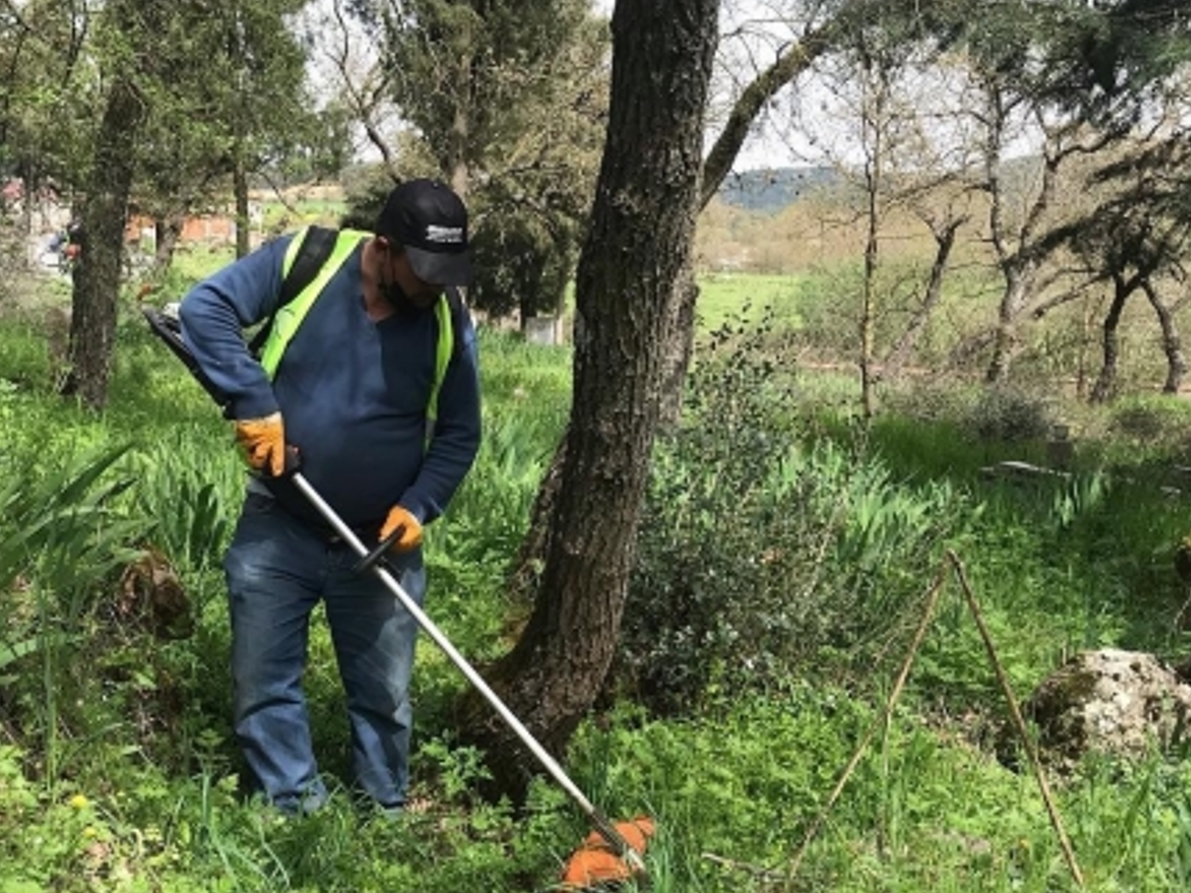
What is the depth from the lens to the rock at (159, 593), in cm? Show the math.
Edges: (156, 550), (156, 637)
Real size across the line of sight ≈ 28.5 cm
Apparent size = 637 − 550 = 87 px
Focal length ≈ 1130 px
Distance from the camera = focal length × real size / apparent size = 1130 × 28.5 / 87 = 370.2 cm
